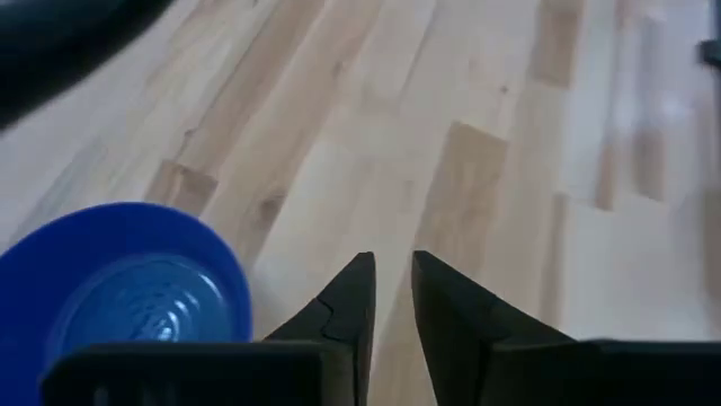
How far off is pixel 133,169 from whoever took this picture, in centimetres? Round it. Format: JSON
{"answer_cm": 23}
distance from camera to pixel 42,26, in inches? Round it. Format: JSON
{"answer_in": 10}
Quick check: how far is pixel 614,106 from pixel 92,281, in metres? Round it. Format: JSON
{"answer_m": 0.41}
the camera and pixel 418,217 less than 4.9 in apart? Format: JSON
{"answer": false}
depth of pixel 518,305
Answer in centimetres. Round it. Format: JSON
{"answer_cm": 24}
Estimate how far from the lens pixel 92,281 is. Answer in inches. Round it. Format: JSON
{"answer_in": 8}
